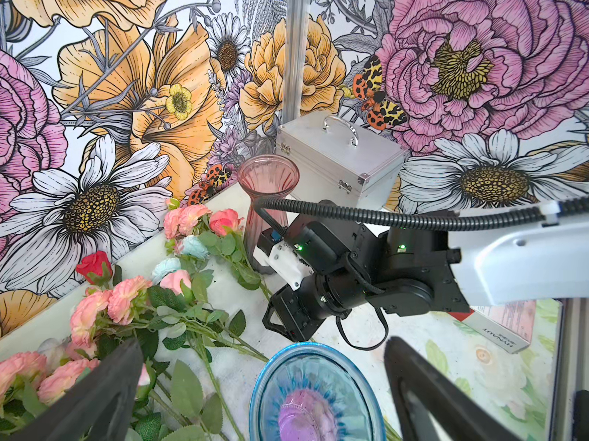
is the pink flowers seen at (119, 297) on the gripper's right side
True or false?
False
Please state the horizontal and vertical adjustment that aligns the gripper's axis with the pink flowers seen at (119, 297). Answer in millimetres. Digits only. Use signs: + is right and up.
[-228, -196]
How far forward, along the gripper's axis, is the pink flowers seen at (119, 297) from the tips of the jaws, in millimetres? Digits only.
227
